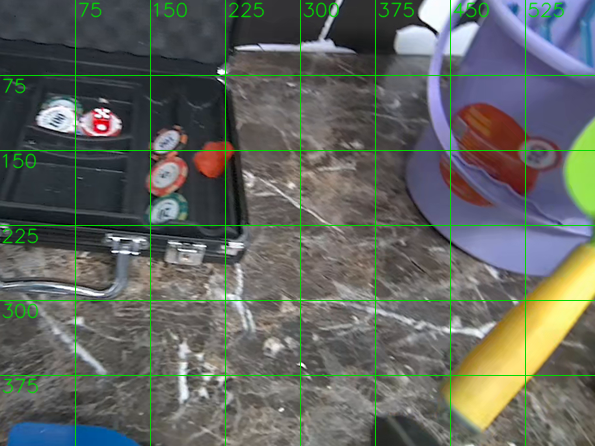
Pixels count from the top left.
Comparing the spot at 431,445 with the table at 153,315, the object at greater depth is the table at 153,315.
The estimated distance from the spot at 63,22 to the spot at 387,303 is 15.3 inches.
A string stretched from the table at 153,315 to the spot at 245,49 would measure 16.4 inches.
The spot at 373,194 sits 18.8 inches from the camera.
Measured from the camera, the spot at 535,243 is 17.0 inches away.
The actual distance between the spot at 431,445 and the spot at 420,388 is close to 11.2 inches.
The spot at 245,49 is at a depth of 24.0 inches.
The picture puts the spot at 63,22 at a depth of 15.3 inches.
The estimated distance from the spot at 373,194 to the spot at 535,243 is 5.0 inches.
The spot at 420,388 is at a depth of 14.3 inches.
